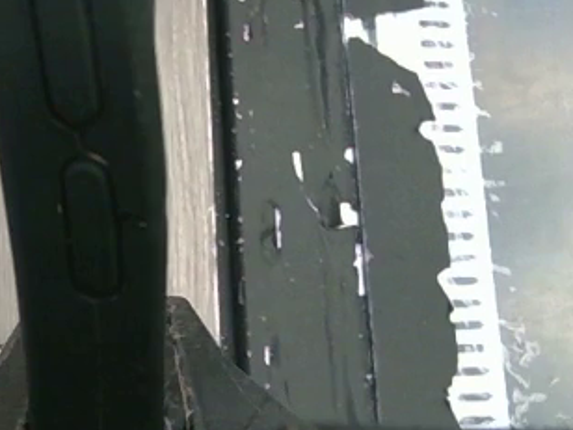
Range to the point at x=293, y=296, in cm? 38.5 cm
Can you tell me which is farther away, the point at x=402, y=155 or the point at x=34, y=315? the point at x=402, y=155
What's the 3D distance the point at x=291, y=283 to the point at x=402, y=155, in cm? 8.7 cm
Determine the distance from the point at x=34, y=315 to the point at x=293, y=296. In cm, please. 32.3 cm
distance camera the point at x=492, y=393
In cm, please. 40.7 cm
What is the distance between the camera and the point at x=291, y=283, in cm? 38.6 cm
